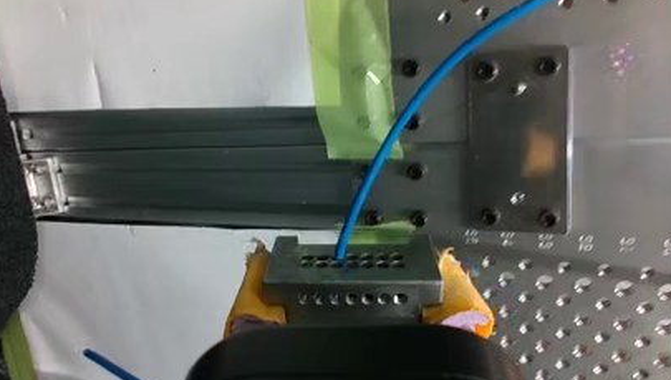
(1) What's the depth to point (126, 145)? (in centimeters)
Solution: 39.7 cm
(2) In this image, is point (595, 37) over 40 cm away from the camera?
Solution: No
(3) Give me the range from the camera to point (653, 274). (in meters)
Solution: 0.257 m
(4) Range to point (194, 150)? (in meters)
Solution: 0.370 m
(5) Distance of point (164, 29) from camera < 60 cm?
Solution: Yes
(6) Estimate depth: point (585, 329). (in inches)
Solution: 10.9 in
